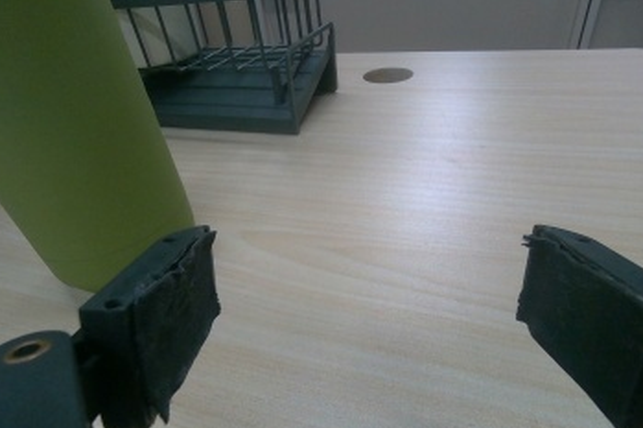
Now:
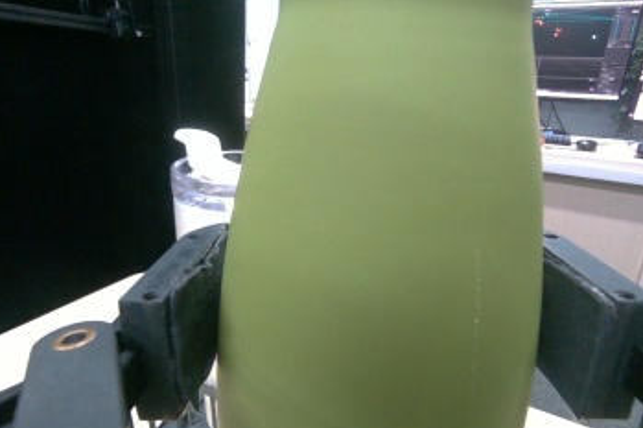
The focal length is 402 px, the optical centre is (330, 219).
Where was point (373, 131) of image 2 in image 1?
out of view
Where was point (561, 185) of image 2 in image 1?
out of view
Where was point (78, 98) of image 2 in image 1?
out of view
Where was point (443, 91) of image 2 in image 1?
out of view
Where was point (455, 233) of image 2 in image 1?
out of view
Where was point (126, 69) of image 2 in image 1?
out of view
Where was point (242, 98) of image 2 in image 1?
out of view
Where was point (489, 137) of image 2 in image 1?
out of view
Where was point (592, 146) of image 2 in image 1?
out of view
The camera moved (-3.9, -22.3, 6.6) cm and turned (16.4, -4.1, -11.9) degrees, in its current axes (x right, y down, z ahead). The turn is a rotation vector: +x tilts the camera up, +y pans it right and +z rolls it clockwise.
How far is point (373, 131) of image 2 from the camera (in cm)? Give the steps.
In image 1: out of view, so can't triangulate
Estimated depth ≈ 6.0 cm
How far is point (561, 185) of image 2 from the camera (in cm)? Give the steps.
In image 1: out of view, so can't triangulate
Estimated depth ≈ 133.4 cm
